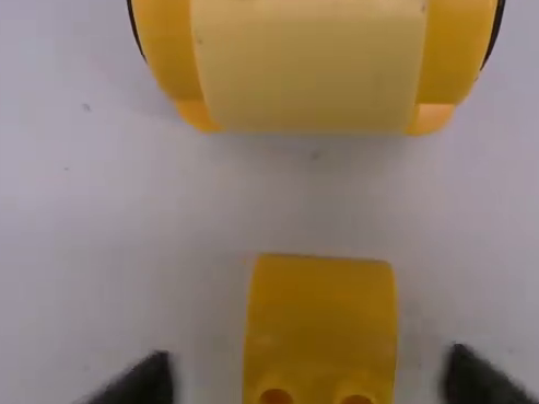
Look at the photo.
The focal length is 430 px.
What's the z-distance of the yellow block at pixel [318, 373] from the camera? A rough figure will do. 3 inches
